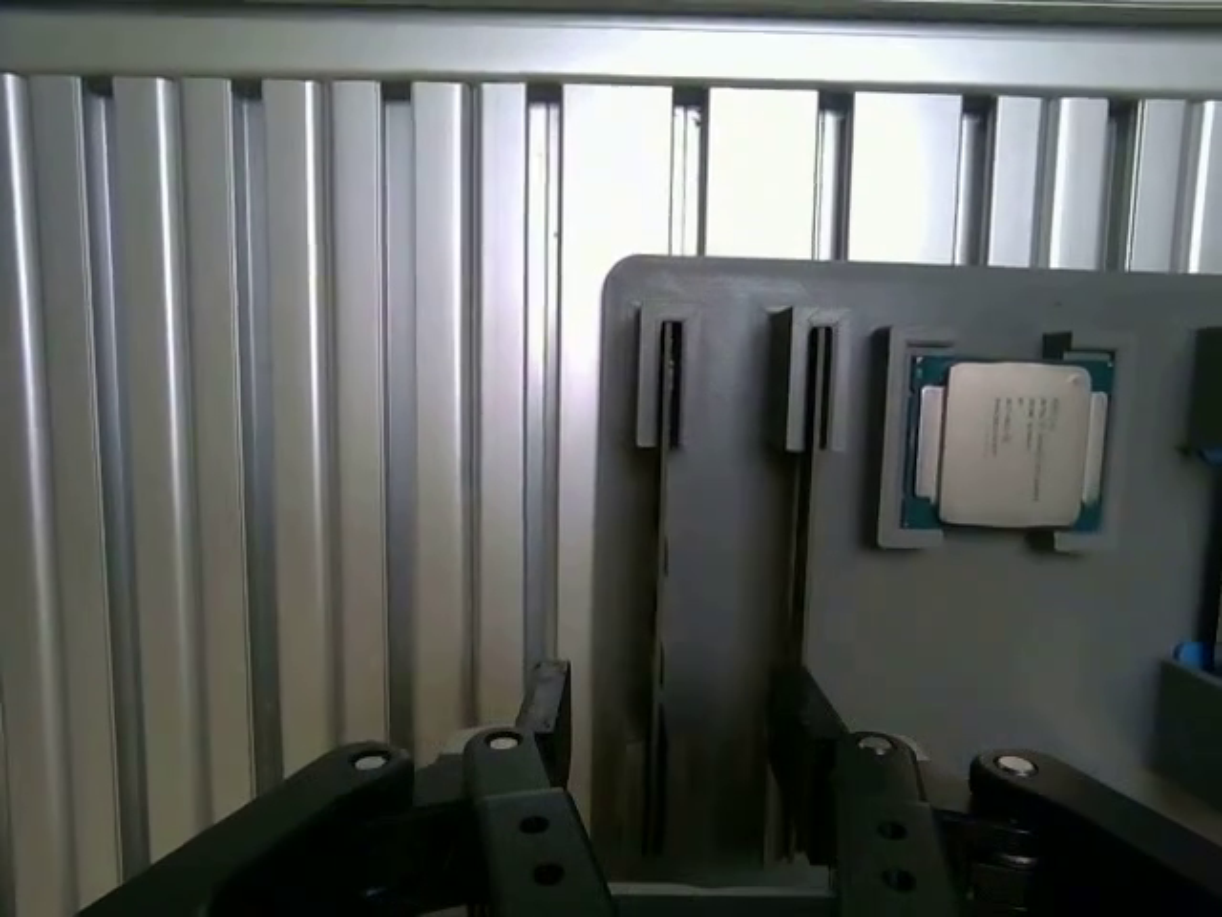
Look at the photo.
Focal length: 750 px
Tell me how wide the processor chip is. [mm] -> Maybe 39 mm.
Please report the distance between the lens and the processor chip. [mm] -> Around 190 mm.
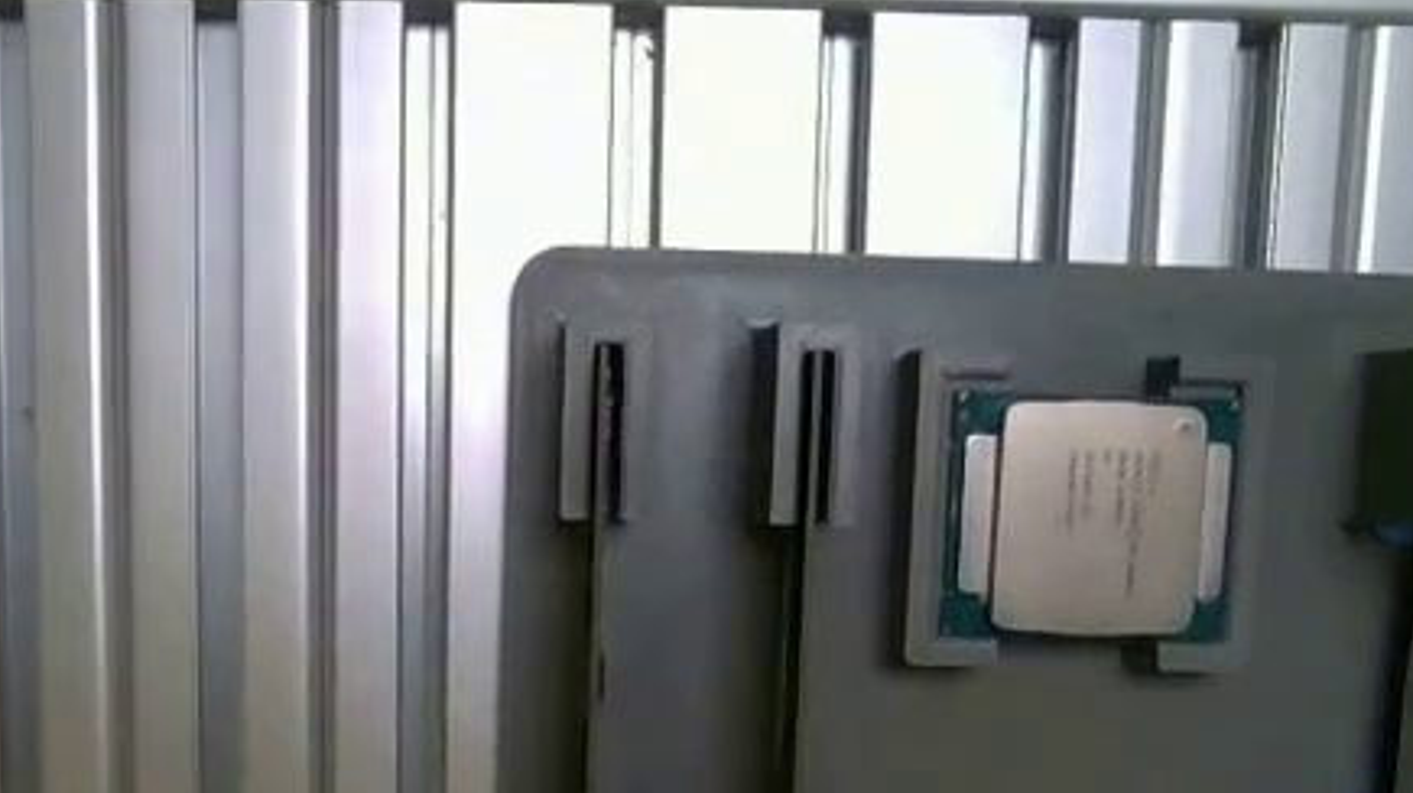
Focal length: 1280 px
Please report the distance between the lens and the processor chip at (x=1096, y=515). [mm] -> Around 229 mm.
